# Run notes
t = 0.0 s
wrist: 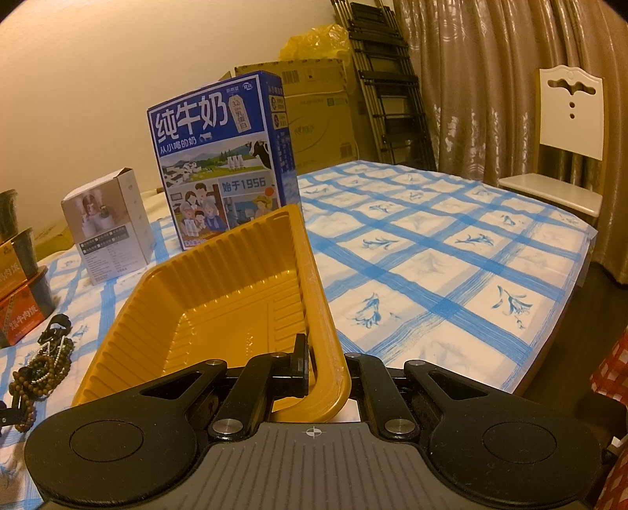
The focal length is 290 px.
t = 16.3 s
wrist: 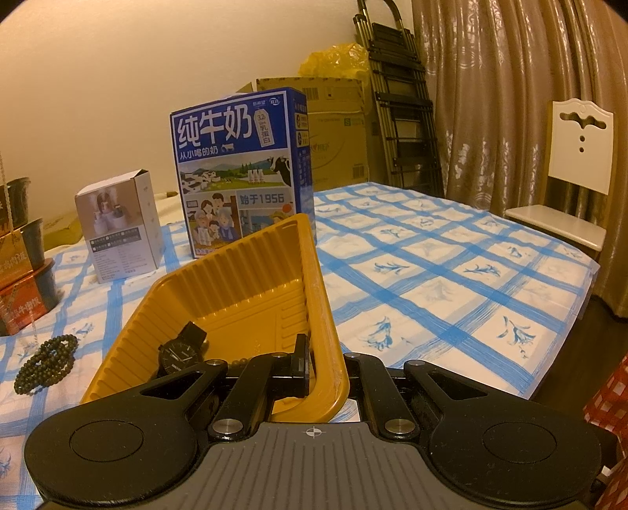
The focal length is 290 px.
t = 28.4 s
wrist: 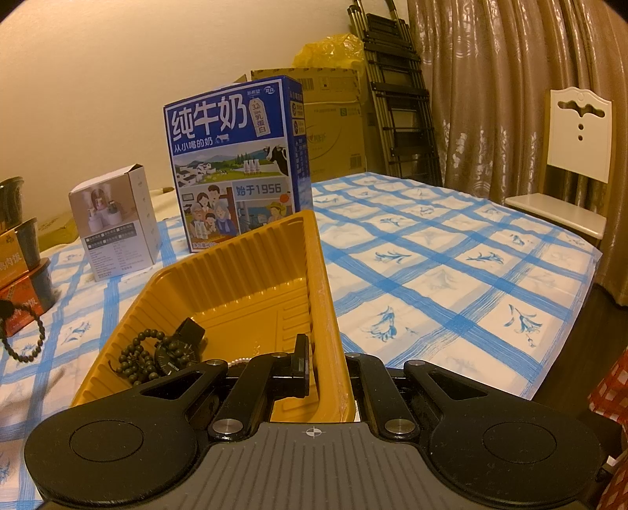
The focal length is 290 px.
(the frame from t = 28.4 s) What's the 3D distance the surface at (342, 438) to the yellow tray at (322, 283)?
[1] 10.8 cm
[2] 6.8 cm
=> [1]
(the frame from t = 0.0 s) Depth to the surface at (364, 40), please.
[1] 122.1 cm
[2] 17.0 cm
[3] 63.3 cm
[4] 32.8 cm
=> [1]
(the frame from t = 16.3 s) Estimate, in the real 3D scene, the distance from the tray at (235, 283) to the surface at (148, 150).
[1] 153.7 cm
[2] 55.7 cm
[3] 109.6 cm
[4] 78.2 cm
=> [3]
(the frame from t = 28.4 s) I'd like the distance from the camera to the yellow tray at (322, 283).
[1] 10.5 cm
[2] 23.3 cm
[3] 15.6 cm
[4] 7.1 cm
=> [3]
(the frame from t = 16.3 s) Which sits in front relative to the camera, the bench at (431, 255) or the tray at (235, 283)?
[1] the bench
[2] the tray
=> [2]
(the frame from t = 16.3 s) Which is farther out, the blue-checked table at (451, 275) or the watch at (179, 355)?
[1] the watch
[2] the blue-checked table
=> [2]
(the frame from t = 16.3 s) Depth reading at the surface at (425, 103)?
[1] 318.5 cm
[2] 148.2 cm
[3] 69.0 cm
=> [2]
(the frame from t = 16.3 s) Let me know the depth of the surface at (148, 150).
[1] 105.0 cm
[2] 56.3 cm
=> [1]
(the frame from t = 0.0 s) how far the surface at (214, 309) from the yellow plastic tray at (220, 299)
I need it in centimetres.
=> 1.7 cm.
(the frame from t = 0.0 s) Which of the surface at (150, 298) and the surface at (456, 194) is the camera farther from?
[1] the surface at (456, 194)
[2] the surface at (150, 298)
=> [1]
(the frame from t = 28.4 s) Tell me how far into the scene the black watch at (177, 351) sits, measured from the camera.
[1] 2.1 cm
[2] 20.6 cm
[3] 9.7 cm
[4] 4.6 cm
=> [2]
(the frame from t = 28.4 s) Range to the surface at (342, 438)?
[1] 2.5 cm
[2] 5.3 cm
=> [2]
